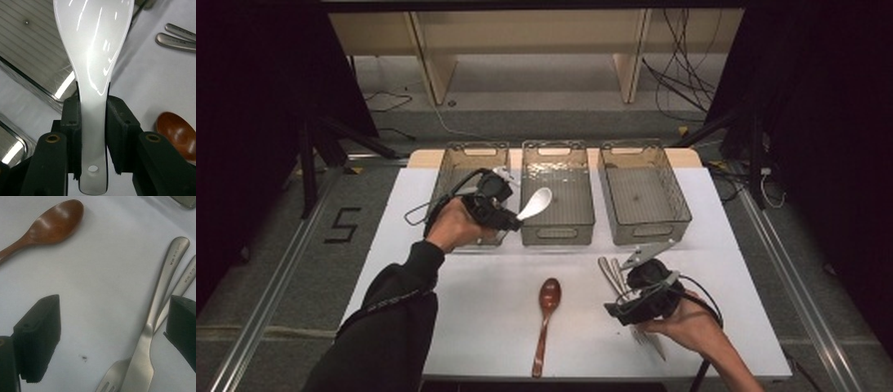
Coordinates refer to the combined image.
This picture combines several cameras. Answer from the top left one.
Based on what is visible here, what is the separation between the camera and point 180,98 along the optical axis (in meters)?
0.24

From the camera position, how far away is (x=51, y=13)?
0.25 metres

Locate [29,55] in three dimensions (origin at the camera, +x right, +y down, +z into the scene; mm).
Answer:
(-91, -56, 227)

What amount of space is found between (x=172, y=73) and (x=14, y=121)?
215 mm

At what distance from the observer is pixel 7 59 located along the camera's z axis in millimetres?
222

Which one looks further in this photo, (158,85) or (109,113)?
(158,85)

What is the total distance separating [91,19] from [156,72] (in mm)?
176

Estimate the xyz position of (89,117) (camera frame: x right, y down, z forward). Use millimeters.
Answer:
(-5, 11, 96)

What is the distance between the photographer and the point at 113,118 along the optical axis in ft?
0.28

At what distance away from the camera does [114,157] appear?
82 mm

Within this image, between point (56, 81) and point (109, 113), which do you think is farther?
point (56, 81)

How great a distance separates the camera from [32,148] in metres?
0.20

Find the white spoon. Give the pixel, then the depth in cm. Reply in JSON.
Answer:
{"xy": [93, 49], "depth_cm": 9.5}

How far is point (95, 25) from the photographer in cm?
9.3

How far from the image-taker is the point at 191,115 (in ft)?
0.78

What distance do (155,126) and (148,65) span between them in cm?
8.6

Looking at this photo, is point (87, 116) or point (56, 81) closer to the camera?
point (87, 116)

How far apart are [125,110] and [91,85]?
23mm
